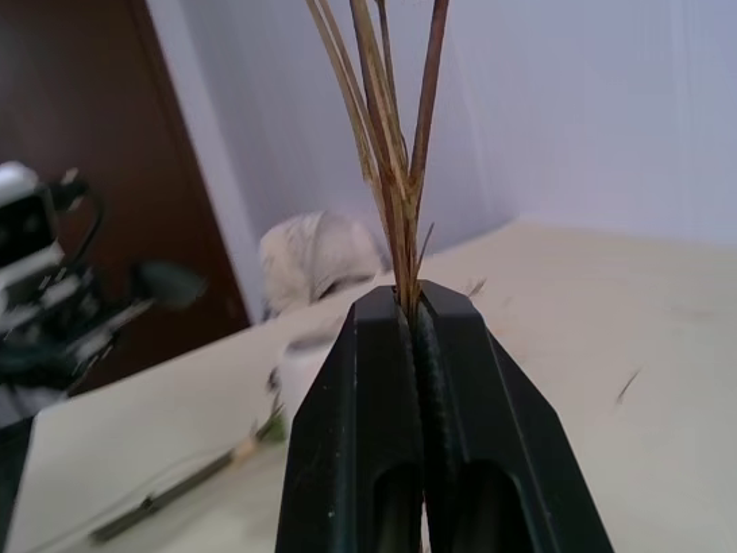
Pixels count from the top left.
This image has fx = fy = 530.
Query: Depth to point 61,310, please. Tell me briefly.
Result: Somewhere near 10.3 inches.
Query: Give me the range from the camera to point 417,430. Answer in a sentence.
Result: It's roughly 2.4 inches from the lens.
Query: Work out how far point 486,190 is from the camera's viewpoint. Answer in a sentence.
Result: Its depth is about 33.9 inches.
Query: closest to cam between point 682,23 and point 342,348? Tell me briefly.
Result: point 342,348
